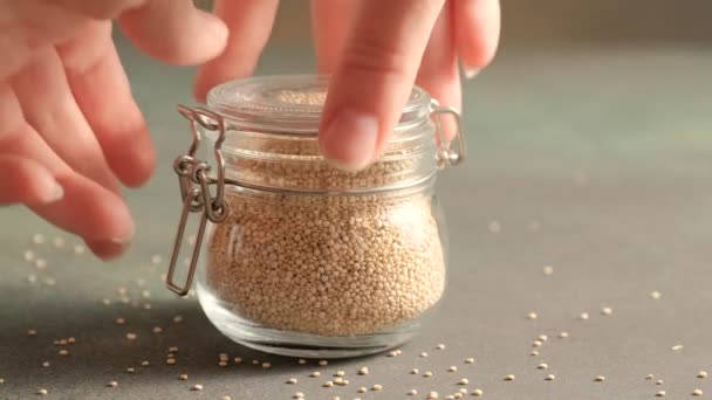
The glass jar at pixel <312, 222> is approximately 95 mm in width.
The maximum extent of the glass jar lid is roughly 67 mm.
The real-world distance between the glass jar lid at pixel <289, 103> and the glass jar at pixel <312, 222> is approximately 37 mm.
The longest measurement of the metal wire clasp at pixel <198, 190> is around 57 mm.
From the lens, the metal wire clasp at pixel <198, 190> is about 549 mm away.
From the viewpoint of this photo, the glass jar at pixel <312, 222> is 530 mm away.
